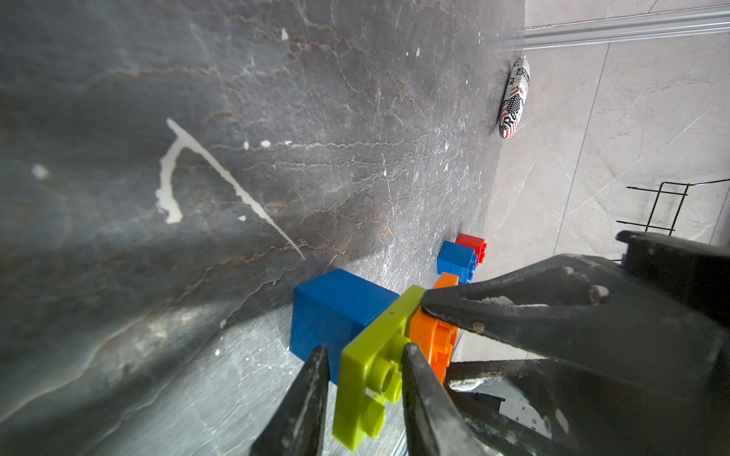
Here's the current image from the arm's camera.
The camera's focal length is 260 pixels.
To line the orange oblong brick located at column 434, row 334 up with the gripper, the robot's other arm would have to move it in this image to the left.
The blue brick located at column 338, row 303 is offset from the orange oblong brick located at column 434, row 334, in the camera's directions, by 4 centimeters left, 1 centimeter up and 0 centimeters forward.
